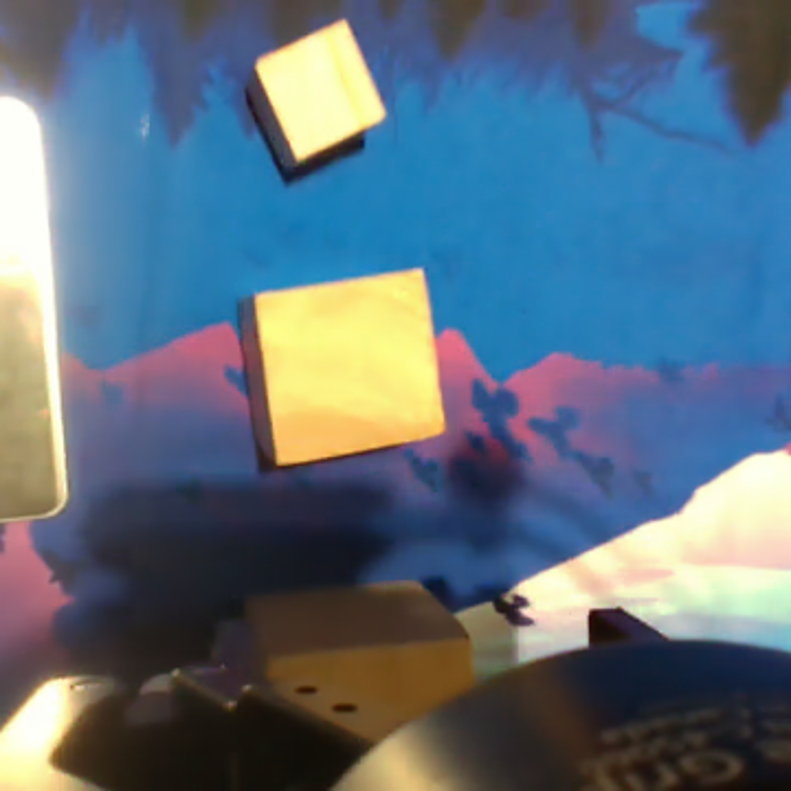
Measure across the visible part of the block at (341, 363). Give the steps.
Physical size ≈ 4.7 cm
Edge pixels: (329, 285), (355, 452)
Size in pixels = √((355 - 329)² + (452 - 285)²) = 169 px
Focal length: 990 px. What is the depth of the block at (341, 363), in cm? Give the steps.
Distance from the camera = focal length · physical size / size in pixels = 990 · 4.7 / 169 = 27.5 cm
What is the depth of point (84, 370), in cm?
31.6
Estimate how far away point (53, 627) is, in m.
0.323
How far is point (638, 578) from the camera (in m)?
0.347
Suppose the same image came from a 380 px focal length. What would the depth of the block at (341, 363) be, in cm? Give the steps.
Distance from the camera = focal length · physical size / size in pixels = 380 · 4.7 / 169 = 10.6 cm
